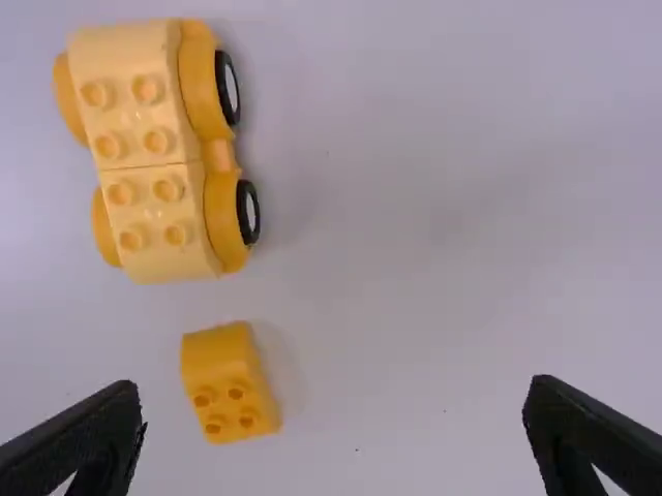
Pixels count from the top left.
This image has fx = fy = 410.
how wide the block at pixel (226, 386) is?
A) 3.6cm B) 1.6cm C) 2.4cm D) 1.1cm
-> A) 3.6cm
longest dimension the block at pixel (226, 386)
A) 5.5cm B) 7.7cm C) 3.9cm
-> A) 5.5cm
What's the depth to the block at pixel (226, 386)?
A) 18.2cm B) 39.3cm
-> A) 18.2cm
